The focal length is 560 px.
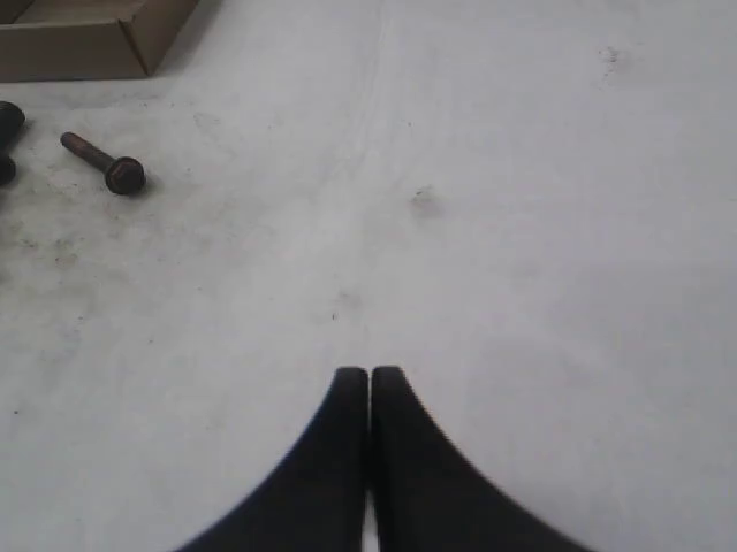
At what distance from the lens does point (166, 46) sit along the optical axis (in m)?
0.401

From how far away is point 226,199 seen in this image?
300mm

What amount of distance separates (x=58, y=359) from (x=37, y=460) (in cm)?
4.5

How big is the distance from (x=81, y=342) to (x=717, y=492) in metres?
0.253

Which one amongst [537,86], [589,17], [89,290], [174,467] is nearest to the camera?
[174,467]

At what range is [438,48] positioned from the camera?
0.365 meters

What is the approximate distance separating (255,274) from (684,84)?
0.256 metres

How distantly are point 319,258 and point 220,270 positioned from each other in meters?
0.048

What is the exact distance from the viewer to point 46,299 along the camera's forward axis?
269 mm

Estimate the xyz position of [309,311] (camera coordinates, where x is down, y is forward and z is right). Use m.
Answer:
(0.027, 0.248, -0.026)

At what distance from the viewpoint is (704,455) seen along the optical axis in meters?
0.192

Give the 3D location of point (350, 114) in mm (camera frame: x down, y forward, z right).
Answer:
(-81, 334, -11)

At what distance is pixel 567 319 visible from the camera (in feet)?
0.761

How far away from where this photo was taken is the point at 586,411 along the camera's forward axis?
20.7 cm

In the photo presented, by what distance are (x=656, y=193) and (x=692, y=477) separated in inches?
5.26

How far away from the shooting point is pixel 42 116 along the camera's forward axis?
36.6 centimetres

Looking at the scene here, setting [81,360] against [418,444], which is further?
[81,360]

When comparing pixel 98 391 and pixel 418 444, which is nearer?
pixel 418 444

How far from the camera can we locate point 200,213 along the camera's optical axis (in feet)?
0.969

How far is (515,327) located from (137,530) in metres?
0.159

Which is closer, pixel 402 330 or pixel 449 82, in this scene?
pixel 402 330

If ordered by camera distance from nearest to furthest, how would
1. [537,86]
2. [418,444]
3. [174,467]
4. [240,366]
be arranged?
[418,444] → [174,467] → [240,366] → [537,86]

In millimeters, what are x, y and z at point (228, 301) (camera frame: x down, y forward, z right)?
(23, 257, -64)
